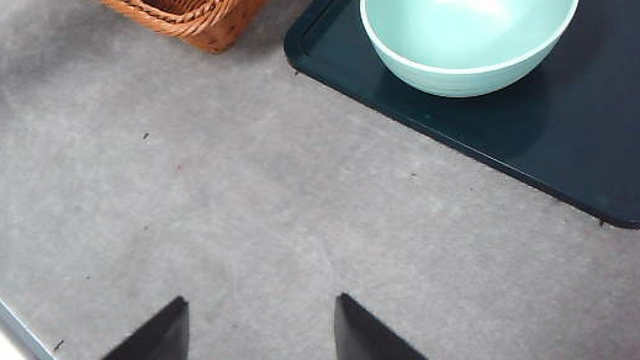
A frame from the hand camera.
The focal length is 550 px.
Is my end effector aligned on the basket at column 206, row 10 inside 0.02 m?
=> No.
How far apart sideways are the gripper tips and the bowl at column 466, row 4, and in what direction?
=> 0.140 m to the right.
Tell me the sideways offset of the dark tray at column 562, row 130 relative to the end effector.
=> 0.179 m to the right.
In the image seen by the wrist camera, must the arm shift upward or downward to aim at the bowl?
=> Up.
Does the TCP fall short of the dark tray after 0.1 m along its heading?
=> Yes.
Could you estimate how far the basket is from the camera?
=> 0.372 m.
